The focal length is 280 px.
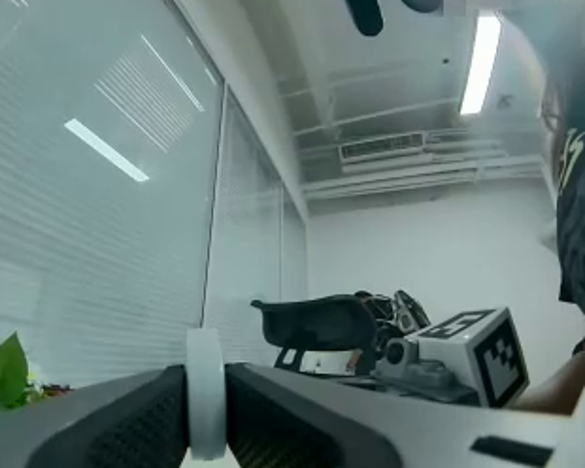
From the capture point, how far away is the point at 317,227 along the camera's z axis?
11.380 feet

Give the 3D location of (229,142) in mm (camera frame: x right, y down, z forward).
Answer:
(-309, -476, 1405)

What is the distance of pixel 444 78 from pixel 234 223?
270.7 cm

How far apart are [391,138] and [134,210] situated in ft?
9.270

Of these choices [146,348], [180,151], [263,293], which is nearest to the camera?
[146,348]

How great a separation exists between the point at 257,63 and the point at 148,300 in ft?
7.030

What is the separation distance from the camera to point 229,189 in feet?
4.349

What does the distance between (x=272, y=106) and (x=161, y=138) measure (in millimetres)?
1789

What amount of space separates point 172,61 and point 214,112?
1.154 ft

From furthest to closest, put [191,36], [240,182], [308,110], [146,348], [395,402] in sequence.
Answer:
[308,110] > [240,182] > [191,36] > [146,348] > [395,402]

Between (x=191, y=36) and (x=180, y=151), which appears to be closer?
(x=180, y=151)

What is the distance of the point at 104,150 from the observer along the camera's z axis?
0.587m

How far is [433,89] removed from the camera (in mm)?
2800

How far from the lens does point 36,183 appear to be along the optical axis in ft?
1.306

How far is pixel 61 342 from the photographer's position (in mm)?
426

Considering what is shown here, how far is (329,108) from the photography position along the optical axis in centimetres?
295.6

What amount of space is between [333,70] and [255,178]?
5.122 feet

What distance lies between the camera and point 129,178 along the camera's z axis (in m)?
0.672

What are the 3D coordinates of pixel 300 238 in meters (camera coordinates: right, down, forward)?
(0.090, 0.049, 3.033)

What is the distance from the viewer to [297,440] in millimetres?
71

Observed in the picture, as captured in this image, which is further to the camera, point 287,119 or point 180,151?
point 287,119

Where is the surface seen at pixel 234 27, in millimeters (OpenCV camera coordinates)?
(-315, -1452, 1704)

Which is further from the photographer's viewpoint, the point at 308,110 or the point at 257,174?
the point at 308,110
